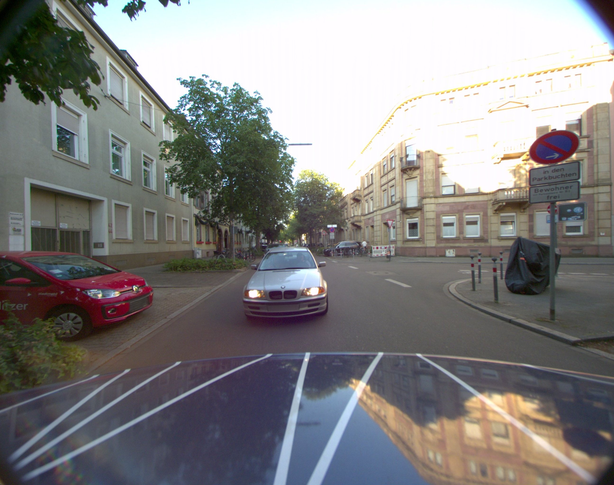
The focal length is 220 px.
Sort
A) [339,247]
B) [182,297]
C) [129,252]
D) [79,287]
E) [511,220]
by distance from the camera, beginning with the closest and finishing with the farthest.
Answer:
1. [79,287]
2. [182,297]
3. [129,252]
4. [511,220]
5. [339,247]

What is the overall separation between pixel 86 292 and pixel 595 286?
13.7 m

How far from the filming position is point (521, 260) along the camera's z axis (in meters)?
5.81

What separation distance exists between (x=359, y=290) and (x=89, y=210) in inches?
530

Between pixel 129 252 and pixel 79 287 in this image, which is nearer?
pixel 79 287

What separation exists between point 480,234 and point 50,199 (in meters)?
26.1

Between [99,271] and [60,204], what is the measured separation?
814cm

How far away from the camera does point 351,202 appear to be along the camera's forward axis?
116 ft

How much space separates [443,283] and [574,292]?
129 inches

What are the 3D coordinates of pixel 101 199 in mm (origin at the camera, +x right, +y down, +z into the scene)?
(-10319, -2271, 10751)

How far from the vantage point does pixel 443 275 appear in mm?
10300

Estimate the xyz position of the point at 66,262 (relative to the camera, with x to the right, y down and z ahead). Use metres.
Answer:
(-4.95, 0.37, 4.41)

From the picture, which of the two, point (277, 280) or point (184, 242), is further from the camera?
point (184, 242)

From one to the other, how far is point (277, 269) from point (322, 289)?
2.11 meters

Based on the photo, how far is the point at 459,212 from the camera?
17.7 metres

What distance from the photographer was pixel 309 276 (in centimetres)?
493

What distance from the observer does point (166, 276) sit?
11040mm

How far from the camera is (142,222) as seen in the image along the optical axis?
13793 mm

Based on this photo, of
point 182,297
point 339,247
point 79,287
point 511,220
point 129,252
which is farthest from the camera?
point 339,247

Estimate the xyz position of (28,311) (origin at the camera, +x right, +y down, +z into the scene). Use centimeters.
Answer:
(-436, 104, 336)

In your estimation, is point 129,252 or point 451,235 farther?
point 451,235

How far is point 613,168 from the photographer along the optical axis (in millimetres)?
14922

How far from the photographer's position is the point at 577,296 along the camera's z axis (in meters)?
5.89
